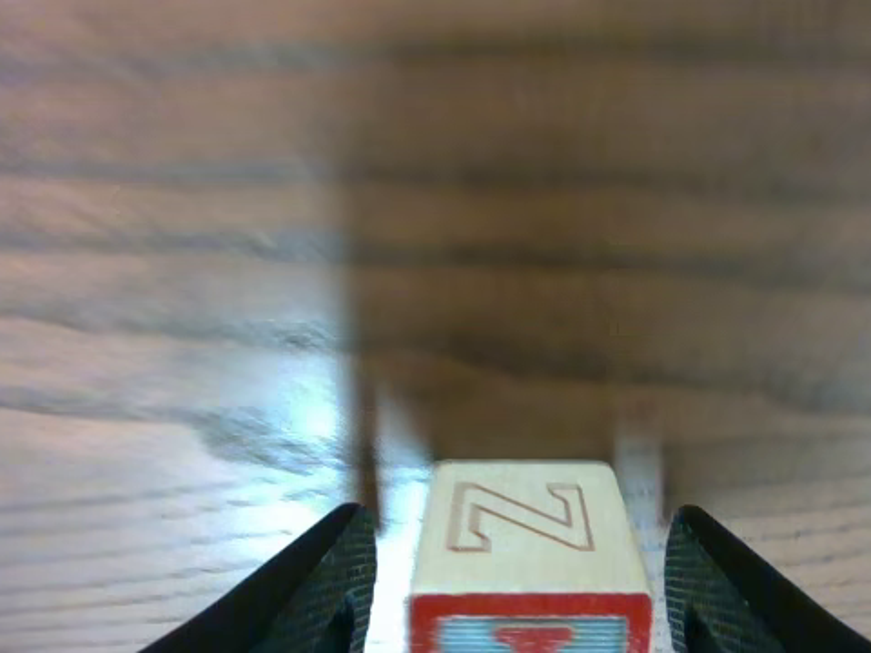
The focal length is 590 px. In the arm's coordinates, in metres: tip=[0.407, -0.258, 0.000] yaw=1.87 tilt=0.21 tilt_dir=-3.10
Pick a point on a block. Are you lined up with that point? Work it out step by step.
Block: at (528, 574)
Where the gripper would land: (507, 516)
Gap right in the image ≈ 0.001 m
Gap up in the image ≈ 0.010 m (measured in the arm's xy plane; from this camera angle, the point appears below the landing spot)
Image right, in the arm's axes = (cos(yaw), sin(yaw)) = (cos(1.87), sin(1.87)) = (-0.295, 0.956)
Image up, in the arm's axes = (-sin(yaw), cos(yaw)) = (-0.956, -0.295)
Move = gap right × image right + gap up × image up = 0.001 × (-0.295, 0.956) + 0.010 × (-0.956, -0.295) = (-0.010, -0.002) m
New position = tip + move = (0.407, -0.258) + (-0.010, -0.002) = (0.397, -0.260) m
Distance to move = √((-0.010)² + (-0.002)²) = 0.010 m
Lined up (within 0.02 m)? 0.010 < 0.02, so yes
